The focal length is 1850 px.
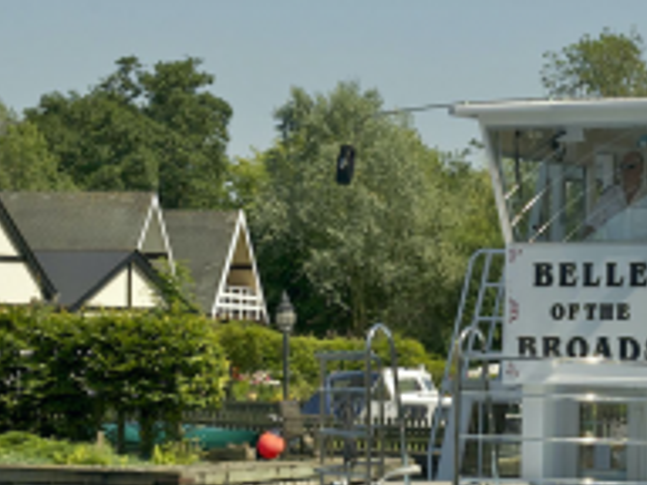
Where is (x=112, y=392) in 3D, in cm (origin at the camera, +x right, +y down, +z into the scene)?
(-350, 251, 3132)

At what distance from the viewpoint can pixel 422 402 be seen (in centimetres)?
3946

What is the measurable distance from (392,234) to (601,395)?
5005 cm

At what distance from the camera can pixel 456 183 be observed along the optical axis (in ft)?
257

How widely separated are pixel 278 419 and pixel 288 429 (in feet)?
5.59

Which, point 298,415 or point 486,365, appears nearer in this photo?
point 486,365

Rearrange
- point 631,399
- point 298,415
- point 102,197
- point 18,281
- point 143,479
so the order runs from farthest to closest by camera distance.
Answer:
point 102,197, point 18,281, point 298,415, point 143,479, point 631,399

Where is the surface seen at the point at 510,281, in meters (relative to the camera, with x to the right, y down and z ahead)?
(1.84, 0.38, 18.08)

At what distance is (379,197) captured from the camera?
67.8 m

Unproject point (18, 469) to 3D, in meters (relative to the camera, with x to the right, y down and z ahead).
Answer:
(-4.71, 3.54, 29.19)

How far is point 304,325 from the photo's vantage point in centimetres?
7359

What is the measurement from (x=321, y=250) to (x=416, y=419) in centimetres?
3071

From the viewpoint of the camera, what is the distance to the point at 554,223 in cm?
1814

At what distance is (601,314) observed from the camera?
17.6 m

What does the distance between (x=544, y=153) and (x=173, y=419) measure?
48.9ft

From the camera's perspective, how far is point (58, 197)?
238 ft

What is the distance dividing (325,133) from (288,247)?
5405 mm

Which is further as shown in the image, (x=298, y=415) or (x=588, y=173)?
(x=298, y=415)

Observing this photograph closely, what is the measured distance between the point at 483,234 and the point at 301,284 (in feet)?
33.1

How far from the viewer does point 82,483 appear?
29.0 metres

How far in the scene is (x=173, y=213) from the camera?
3041 inches

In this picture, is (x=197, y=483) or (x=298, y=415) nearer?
(x=197, y=483)

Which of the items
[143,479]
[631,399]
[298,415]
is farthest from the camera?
[298,415]
